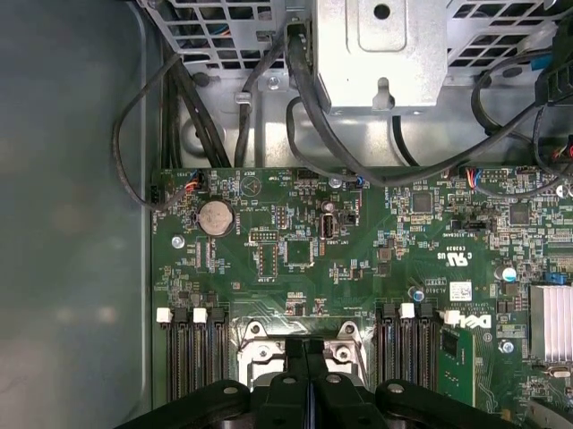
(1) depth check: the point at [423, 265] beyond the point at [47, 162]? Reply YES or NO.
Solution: YES
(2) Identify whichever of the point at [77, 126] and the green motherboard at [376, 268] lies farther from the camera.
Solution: The green motherboard at [376, 268]
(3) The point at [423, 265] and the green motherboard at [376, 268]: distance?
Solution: ~2.8 centimeters
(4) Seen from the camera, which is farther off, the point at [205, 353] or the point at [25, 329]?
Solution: The point at [205, 353]
